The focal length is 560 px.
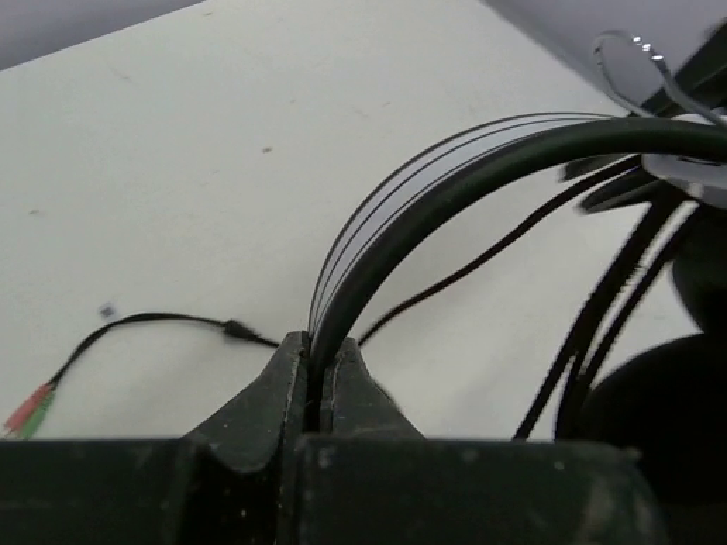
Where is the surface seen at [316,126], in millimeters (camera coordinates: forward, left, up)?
(555, 47, 146)

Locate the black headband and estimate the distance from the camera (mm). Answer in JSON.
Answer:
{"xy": [468, 183], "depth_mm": 109}

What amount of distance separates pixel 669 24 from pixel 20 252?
2.339 ft

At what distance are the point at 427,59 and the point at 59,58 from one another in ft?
1.277

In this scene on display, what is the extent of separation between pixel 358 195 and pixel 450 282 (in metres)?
0.119

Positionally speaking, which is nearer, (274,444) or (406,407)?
(274,444)

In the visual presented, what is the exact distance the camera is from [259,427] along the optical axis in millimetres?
83

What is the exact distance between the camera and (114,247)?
0.445 meters

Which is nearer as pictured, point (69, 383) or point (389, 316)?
point (69, 383)

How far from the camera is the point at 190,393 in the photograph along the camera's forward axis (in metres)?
0.395

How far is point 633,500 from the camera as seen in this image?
0.032 metres

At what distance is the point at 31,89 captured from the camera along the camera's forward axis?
1.677ft

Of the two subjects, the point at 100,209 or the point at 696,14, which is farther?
the point at 696,14

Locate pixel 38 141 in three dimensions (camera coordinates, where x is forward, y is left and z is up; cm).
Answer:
(48.3, 29.0, 11.7)

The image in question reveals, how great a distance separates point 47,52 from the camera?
548 mm

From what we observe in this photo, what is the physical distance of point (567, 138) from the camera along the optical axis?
0.363ft

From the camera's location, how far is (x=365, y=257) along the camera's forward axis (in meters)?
0.115

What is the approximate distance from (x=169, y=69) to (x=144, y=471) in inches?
23.46
